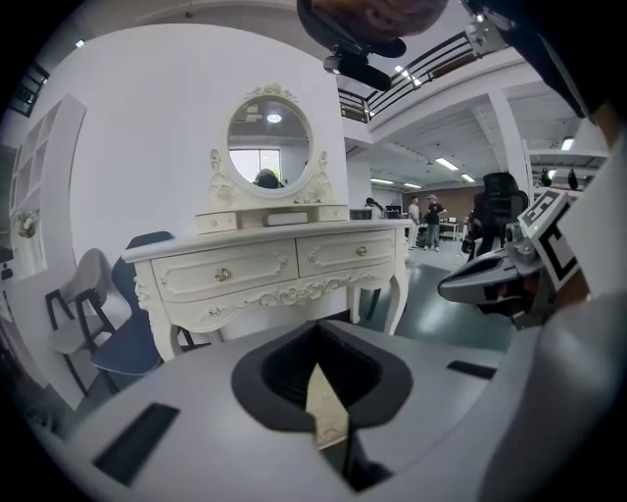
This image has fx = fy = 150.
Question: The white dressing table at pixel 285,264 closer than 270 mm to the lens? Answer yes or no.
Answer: No.

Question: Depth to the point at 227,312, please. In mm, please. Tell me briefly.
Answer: Roughly 350 mm from the viewpoint.

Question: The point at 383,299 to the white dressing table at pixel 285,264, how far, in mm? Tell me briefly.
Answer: approx 1237 mm

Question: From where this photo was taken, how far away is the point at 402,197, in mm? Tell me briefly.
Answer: Around 4777 mm.

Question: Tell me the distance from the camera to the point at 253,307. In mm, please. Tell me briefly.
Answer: Estimated at 382 mm.

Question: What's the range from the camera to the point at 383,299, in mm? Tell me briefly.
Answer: I'd estimate 1297 mm.

